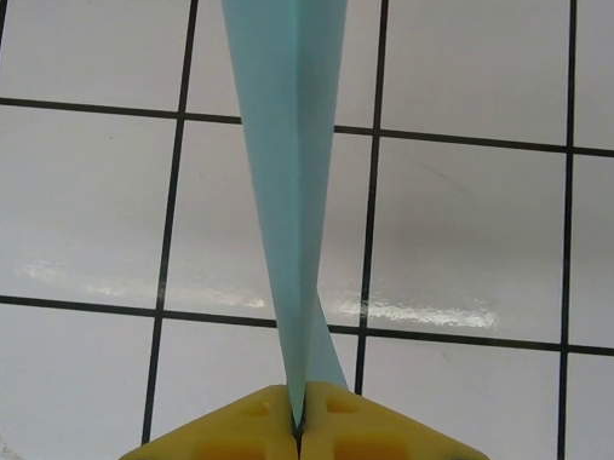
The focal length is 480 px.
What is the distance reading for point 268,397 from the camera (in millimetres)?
83

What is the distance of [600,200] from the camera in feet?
0.813

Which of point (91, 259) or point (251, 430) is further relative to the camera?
point (91, 259)

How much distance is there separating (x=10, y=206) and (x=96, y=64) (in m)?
0.084

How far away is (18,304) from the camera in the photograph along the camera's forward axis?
22.8 centimetres

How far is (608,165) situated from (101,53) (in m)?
0.268

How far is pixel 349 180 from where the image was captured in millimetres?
242

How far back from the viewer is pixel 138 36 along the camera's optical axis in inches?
9.65

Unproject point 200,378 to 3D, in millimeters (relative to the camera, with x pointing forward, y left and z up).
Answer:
(228, 52, -72)

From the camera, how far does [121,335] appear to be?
0.751ft

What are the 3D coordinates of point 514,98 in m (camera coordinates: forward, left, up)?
(0.251, -0.107, 0.068)

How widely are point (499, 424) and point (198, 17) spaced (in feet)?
0.836

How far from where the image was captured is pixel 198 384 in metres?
0.228

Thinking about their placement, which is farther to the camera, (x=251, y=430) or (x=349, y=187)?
(x=349, y=187)

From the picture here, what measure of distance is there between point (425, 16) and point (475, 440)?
0.707ft

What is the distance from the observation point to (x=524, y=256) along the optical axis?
0.243 meters

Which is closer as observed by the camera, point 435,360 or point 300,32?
point 300,32

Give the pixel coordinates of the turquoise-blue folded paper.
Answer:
(288,121)
